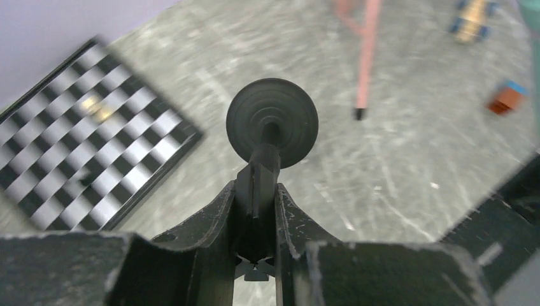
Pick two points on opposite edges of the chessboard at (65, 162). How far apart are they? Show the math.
Physical size: about 30.5 cm
Edge pixels: (20, 208), (145, 83)
Apparent size = sqrt((145 - 20)^2 + (208 - 83)^2) = 177 px
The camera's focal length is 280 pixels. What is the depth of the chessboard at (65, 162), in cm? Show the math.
Depth = focal length * physical size / apparent size = 280 * 30.5 / 177 = 48.2 cm
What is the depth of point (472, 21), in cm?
56.2
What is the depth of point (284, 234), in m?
0.079
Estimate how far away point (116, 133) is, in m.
0.504
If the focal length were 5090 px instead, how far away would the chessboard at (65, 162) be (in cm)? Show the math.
Depth = focal length * physical size / apparent size = 5090 * 30.5 / 177 = 877.1 cm
